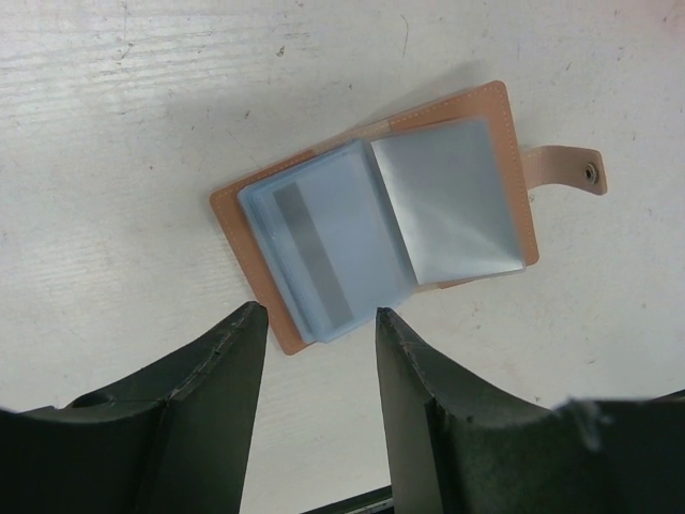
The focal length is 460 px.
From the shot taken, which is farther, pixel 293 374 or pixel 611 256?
pixel 611 256

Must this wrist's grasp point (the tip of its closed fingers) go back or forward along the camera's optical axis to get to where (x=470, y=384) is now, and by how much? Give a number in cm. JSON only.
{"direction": "back", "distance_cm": 6.5}

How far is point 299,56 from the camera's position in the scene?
0.740 feet

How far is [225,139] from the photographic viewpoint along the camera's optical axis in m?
0.23

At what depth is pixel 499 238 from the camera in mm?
250

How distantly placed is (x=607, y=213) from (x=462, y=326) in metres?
0.12

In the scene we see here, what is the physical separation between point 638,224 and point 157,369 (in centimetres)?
34.2

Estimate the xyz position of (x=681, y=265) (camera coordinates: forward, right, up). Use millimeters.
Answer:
(350, 256, -6)

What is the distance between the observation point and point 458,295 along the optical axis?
0.30m

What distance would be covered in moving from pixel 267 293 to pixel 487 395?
18.9 centimetres

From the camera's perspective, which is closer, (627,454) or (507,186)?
(627,454)

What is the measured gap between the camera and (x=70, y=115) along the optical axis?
8.03 inches

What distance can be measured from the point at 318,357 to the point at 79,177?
0.16 metres

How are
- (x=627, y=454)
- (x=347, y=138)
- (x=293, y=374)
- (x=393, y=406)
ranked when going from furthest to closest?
(x=293, y=374), (x=347, y=138), (x=393, y=406), (x=627, y=454)

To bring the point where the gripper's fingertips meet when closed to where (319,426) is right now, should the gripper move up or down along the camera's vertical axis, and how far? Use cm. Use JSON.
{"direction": "down", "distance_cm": 9.1}

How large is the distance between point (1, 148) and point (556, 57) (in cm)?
28.9

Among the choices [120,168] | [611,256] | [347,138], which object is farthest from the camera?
[611,256]

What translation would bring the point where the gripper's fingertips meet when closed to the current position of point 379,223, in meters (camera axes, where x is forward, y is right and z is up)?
(0.103, 0.028, 0.037)

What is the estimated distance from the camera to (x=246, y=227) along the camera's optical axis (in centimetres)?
24.1

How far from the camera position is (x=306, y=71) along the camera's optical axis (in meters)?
0.23

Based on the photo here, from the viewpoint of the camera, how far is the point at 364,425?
30.8 cm

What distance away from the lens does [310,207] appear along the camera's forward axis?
236 mm

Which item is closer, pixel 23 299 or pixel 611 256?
pixel 23 299

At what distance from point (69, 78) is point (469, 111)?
194 millimetres

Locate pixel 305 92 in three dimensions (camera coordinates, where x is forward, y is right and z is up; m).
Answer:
(0.232, -0.019, 0.082)

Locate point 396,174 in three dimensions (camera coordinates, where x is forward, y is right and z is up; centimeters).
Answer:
(24.6, 2.8, 4.4)

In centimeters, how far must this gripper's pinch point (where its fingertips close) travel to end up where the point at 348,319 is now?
11.4
